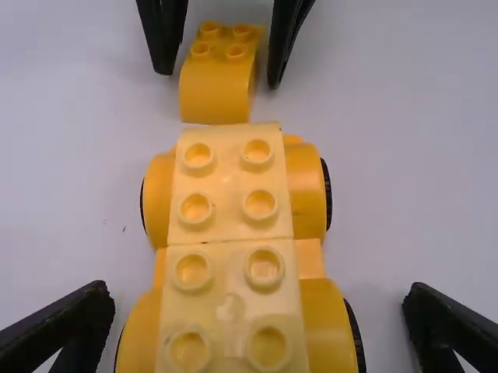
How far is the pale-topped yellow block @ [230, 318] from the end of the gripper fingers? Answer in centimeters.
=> 3.4
